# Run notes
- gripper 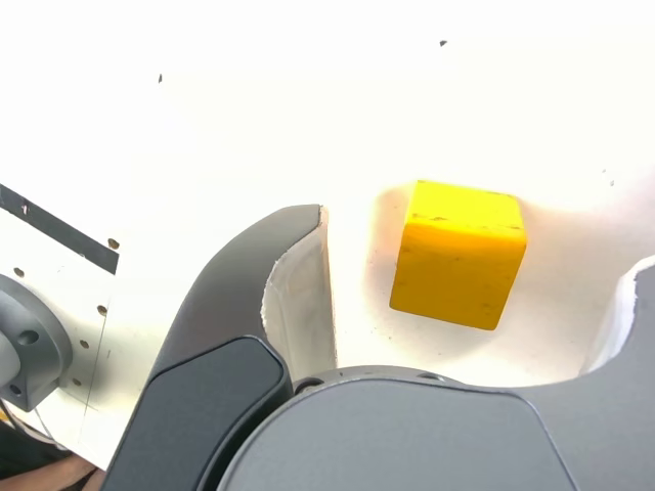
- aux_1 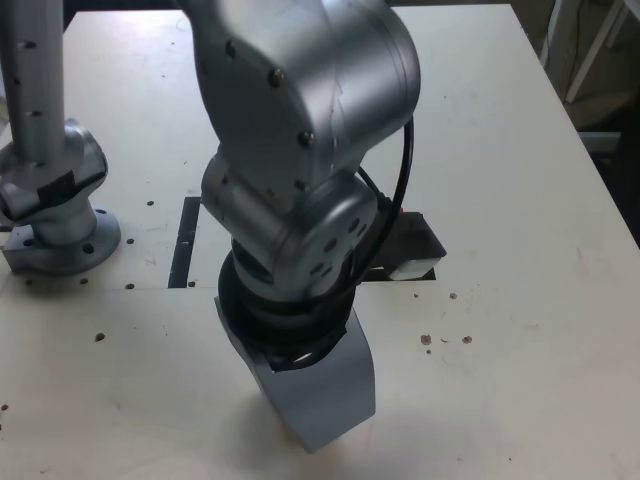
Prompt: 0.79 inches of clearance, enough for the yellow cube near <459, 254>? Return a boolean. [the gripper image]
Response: False

